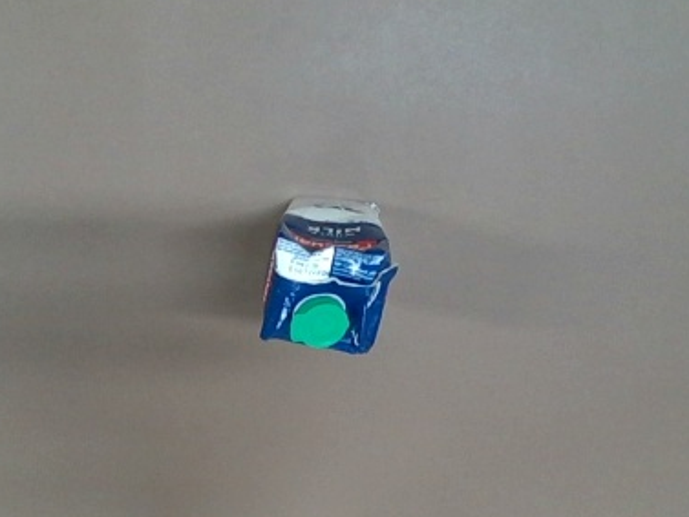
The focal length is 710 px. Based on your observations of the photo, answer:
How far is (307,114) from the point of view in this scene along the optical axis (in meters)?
0.586

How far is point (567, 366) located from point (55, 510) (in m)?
0.498

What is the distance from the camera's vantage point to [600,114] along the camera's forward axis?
597 millimetres

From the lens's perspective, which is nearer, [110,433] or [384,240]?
[384,240]

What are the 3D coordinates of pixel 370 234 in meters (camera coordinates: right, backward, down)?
(0.016, -0.454, -0.015)

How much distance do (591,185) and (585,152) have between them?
2.8cm

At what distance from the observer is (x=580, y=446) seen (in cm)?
65.6

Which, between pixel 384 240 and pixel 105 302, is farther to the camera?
pixel 105 302

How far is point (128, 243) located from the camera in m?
0.601

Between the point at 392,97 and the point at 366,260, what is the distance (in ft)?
0.739

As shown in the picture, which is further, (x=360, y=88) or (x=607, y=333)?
(x=607, y=333)

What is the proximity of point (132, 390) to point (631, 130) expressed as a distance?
484 millimetres

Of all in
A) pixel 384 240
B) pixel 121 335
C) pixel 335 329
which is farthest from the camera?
pixel 121 335

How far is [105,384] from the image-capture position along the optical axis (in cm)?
62.5

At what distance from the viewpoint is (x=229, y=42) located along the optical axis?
57.2 cm

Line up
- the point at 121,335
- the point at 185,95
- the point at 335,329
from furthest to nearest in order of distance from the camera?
the point at 121,335 → the point at 185,95 → the point at 335,329

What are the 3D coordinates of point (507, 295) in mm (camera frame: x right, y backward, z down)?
(141, -624, 33)

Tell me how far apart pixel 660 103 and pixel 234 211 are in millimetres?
361

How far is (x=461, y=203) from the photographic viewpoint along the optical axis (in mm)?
607

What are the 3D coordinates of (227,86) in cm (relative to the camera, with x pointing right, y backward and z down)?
(-9.5, -57.9, -13.9)

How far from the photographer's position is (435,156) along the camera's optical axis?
0.598m

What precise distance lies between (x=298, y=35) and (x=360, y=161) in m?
0.112

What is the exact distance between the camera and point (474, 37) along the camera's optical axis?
0.580 meters
